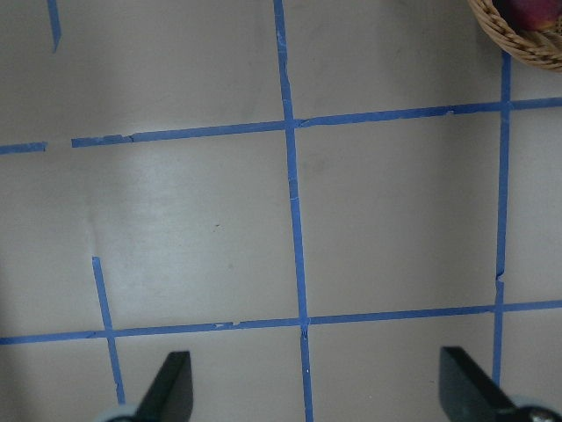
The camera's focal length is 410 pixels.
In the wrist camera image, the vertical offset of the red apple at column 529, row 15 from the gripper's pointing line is 21 cm up.
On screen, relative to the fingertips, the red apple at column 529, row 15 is higher.
